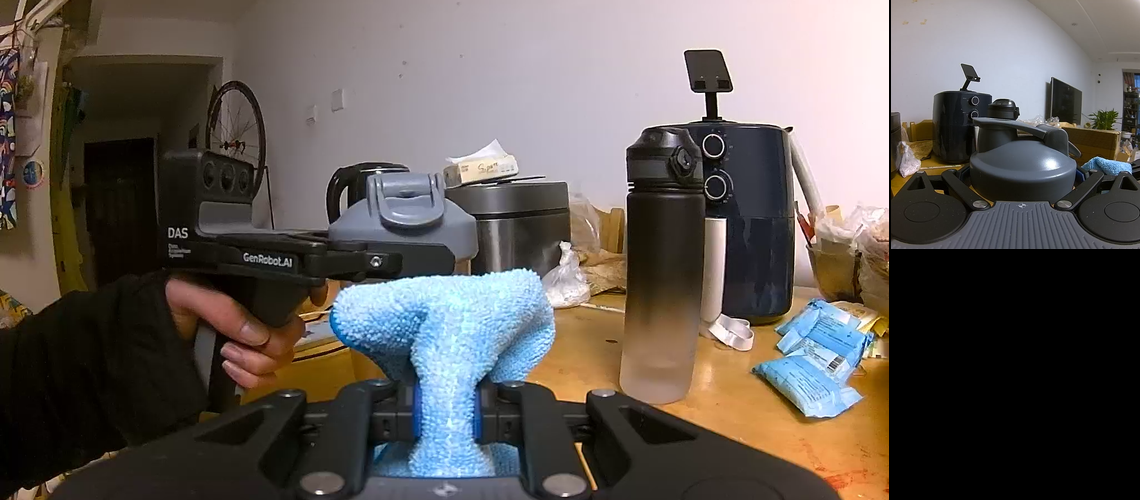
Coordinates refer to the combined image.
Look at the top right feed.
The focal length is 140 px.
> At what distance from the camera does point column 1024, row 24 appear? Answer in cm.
About 125.2 centimetres from the camera.
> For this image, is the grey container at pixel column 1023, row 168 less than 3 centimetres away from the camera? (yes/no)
no
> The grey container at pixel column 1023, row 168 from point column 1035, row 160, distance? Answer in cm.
Roughly 0.9 centimetres.
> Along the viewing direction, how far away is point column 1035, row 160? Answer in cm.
Close to 8.5 centimetres.
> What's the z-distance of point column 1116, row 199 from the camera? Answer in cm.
Estimated at 5.0 centimetres.
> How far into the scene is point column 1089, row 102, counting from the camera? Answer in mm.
Roughly 2607 millimetres.
